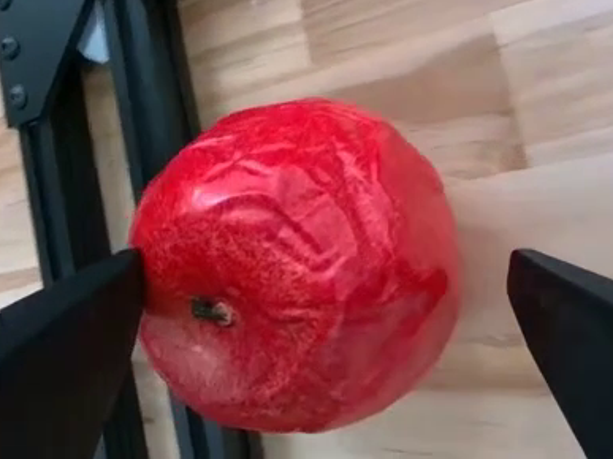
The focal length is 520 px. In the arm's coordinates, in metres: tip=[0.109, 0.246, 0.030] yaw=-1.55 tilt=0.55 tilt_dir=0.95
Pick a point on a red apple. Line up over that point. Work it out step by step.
Red apple: pixel (296, 260)
Going straight down, the gripper lands at: (332, 268)
Offset right in the image ≈ 0.000 m
Offset up in the image ≈ 0.005 m
Image right, in the arm's axes = (cos(yaw), sin(yaw)) = (cos(-1.55), sin(-1.55)) = (0.021, -1.000)
Image up, in the arm's axes = (-sin(yaw), cos(yaw)) = (1.000, 0.021)
Move = offset right · image right + offset up · image up = 0.000 · (0.021, -1.000) + 0.005 · (1.000, 0.021) = (0.005, 0.000) m
Goal = tip + move = (0.109, 0.246) + (0.005, 0.000) = (0.114, 0.246) m
Length of the move = √(0.005² + 0.000²) = 0.005 m
Lined up before moving (within 0.02 m)? 0.005 < 0.02, so yes
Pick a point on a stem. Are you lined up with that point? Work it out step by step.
Stem: pixel (197, 311)
Going straight down, the gripper lands at: (332, 268)
Offset right in the image ≈ -0.022 m
Offset up in the image ≈ -0.008 m
Image right, in the arm's axes = (cos(yaw), sin(yaw)) = (cos(-1.55), sin(-1.55)) = (0.021, -1.000)
Image up, in the arm's axes = (-sin(yaw), cos(yaw)) = (1.000, 0.021)
Move = offset right · image right + offset up · image up = -0.022 · (0.021, -1.000) + (-0.008) · (1.000, 0.021) = (-0.008, 0.022) m
Goal = tip + move = (0.109, 0.246) + (-0.008, 0.022) = (0.101, 0.268) m
Length of the move = √((-0.008)² + 0.022²) = 0.023 m
Lined up (within 0.02 m)? 0.023 ≥ 0.02, so no
